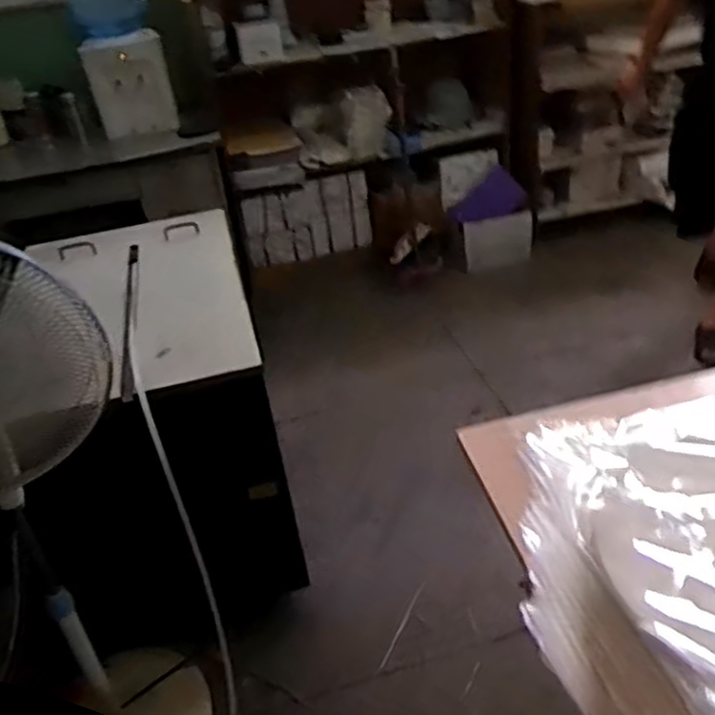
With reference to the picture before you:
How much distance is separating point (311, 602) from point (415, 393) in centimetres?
79.9

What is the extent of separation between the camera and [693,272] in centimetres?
245.1

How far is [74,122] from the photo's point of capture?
2.41 meters

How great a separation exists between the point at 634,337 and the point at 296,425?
4.024ft

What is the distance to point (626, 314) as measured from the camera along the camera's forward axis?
2.46m

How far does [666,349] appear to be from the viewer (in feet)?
8.11

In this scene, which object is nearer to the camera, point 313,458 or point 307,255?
point 313,458

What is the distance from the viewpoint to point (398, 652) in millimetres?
1535

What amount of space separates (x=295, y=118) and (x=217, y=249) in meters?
1.15

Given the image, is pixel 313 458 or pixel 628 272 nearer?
pixel 313 458

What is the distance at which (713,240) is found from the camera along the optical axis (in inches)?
90.04

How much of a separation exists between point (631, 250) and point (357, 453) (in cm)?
123.6

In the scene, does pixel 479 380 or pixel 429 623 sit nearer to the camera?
pixel 429 623

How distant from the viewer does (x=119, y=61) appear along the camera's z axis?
92.62 inches

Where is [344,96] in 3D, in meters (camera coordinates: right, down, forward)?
(-0.046, -0.926, 2.537)

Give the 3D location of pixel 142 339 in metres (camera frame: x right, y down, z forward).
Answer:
(-0.430, -0.035, 1.429)

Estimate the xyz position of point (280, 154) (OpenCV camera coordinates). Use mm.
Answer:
(-266, -703, 2481)

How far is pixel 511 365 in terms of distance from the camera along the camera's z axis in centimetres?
246.6

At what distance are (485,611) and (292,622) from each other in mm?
430

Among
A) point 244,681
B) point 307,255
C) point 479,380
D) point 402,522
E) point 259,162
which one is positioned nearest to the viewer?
point 244,681

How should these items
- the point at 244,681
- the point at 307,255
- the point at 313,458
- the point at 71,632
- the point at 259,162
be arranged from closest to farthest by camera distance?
the point at 71,632 < the point at 244,681 < the point at 313,458 < the point at 259,162 < the point at 307,255

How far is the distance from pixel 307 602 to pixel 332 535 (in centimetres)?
20.1

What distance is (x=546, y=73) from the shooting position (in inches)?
101.40
